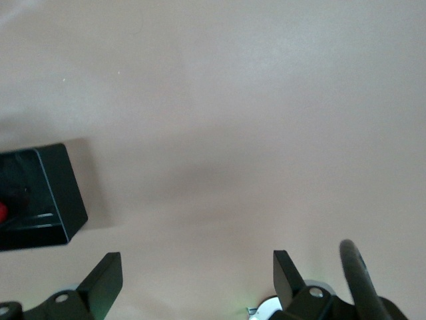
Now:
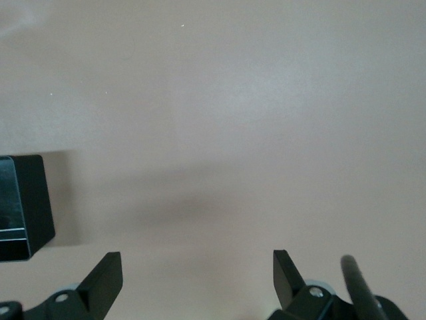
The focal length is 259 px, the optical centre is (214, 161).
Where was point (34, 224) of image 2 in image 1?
[66, 210]
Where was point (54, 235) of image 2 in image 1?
[86, 219]
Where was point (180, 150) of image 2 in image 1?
[201, 126]
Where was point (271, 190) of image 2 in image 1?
[299, 161]
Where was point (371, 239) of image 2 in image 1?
[409, 205]
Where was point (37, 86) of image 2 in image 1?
[49, 72]
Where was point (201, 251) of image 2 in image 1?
[230, 227]
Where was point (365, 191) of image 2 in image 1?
[404, 155]
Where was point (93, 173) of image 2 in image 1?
[116, 157]
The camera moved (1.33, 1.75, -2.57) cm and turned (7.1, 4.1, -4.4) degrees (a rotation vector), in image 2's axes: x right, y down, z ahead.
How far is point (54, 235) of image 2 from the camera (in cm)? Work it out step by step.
In image 1: (86, 219)
Lens distortion: small
Corrected for the turn = (86, 219) rotated by (-7.1, -4.1, 4.4) degrees = (51, 245)
Disparity in y = 245 - 235 = 10 px
Pixels from centre = 245 - 161 = 84 px
Depth = (focal length × move down - pixels from centre × move ahead) / disparity = (259 × 1.75 - 84 × (-2.57)) / 10 = (453.25 - (-215.88)) / 10 = 669.13 / 10 = 66.9 cm
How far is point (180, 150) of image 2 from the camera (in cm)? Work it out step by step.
In image 1: (201, 126)
Lens distortion: small
Corrected for the turn = (201, 126) rotated by (-7.1, -4.1, 4.4) degrees = (184, 157)
Disparity in y = 157 - 150 = 7 px, too small to triangulate
Depth ≈ 62.9 cm
